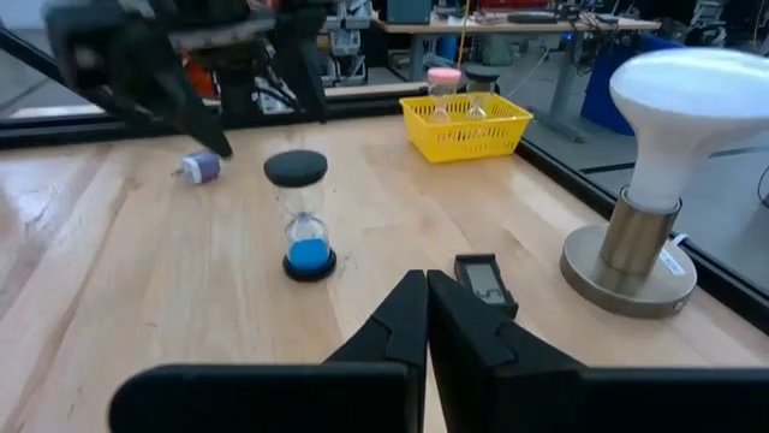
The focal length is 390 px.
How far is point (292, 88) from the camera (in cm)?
30.3
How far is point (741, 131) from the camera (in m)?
0.211
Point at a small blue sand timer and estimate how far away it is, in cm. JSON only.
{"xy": [297, 167], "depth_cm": 27.7}
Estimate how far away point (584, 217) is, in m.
0.415
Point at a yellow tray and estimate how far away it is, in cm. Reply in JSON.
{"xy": [463, 138], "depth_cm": 49.7}
